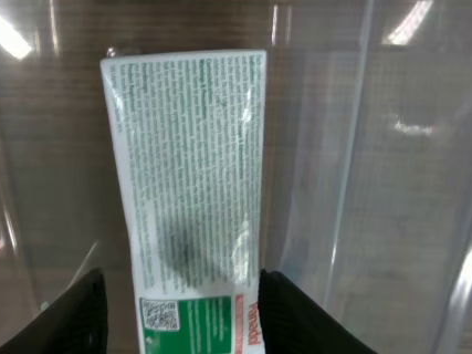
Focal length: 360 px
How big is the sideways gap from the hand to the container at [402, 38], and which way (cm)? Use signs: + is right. 8.0
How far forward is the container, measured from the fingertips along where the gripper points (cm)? 7.0
